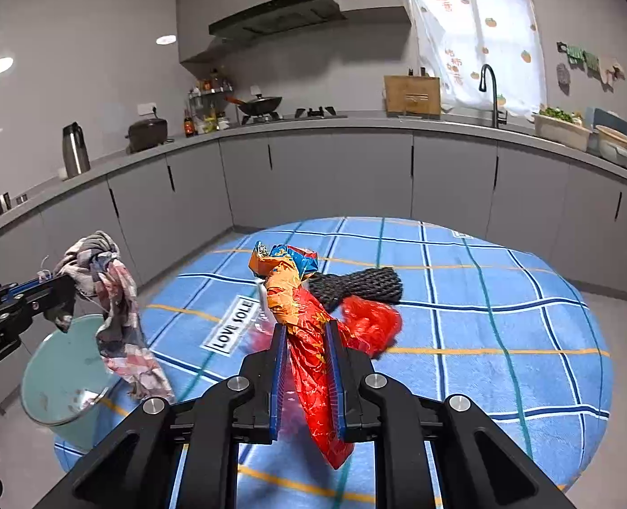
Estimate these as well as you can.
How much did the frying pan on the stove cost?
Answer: Can't tell from the photo.
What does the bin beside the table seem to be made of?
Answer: Plastic, it seems.
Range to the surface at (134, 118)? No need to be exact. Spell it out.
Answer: one hundred fifty-three centimetres
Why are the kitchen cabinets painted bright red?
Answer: They aren't red; they're grey.
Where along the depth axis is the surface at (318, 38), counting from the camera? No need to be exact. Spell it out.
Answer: one hundred fifty-six centimetres
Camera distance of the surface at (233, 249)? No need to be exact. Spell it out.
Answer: forty-six centimetres
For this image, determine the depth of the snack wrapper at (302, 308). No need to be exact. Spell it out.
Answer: thirteen centimetres
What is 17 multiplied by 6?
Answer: 17 multiplied by 6 is 102.
